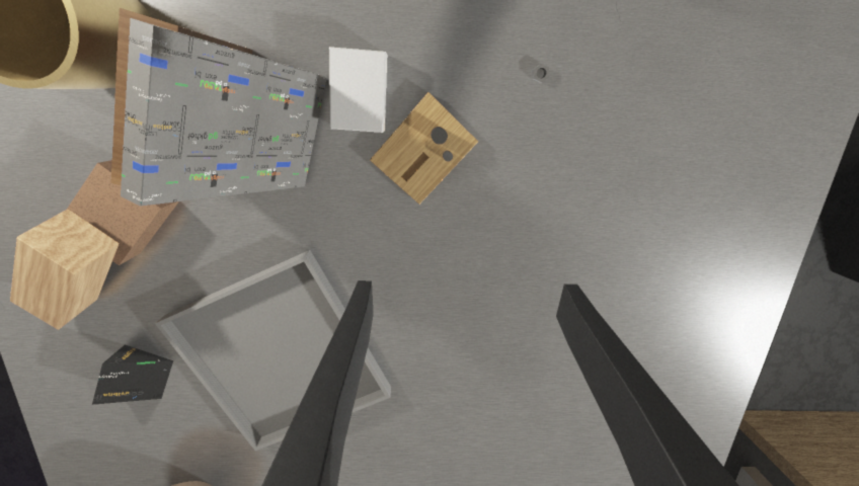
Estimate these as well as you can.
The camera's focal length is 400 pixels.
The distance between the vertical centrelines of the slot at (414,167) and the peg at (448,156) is 3.1 cm.
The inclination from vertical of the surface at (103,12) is 1 deg.
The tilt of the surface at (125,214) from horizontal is 0 deg.
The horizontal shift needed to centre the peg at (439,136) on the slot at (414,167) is 3.5 cm.
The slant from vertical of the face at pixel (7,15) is 2 deg.
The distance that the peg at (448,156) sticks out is 0.9 cm.
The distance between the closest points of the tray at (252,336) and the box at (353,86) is 12.2 cm.
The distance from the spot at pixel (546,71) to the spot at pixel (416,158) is 13.4 cm.
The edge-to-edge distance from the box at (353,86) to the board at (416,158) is 0.7 cm.
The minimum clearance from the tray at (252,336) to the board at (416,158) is 10.9 cm.
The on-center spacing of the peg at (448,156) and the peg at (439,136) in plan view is 2.0 cm.
